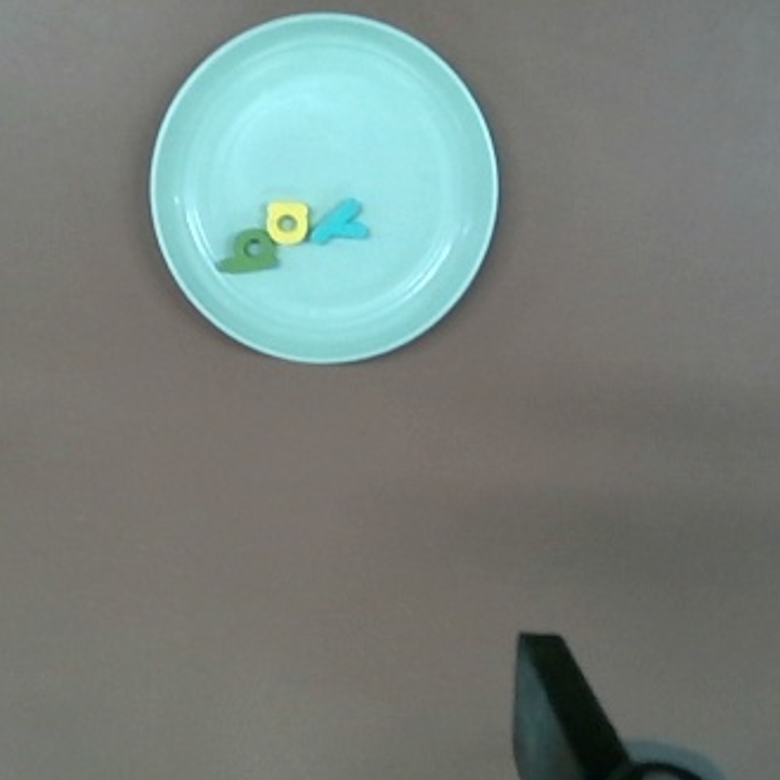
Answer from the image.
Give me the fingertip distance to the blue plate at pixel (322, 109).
16.2 inches
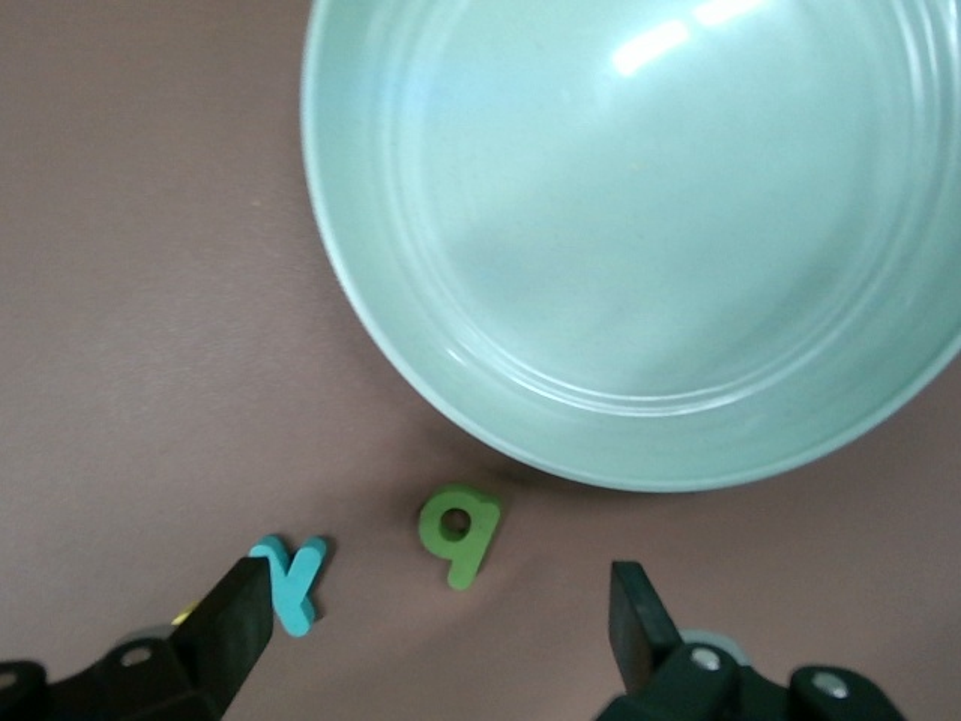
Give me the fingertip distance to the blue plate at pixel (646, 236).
4.6 inches
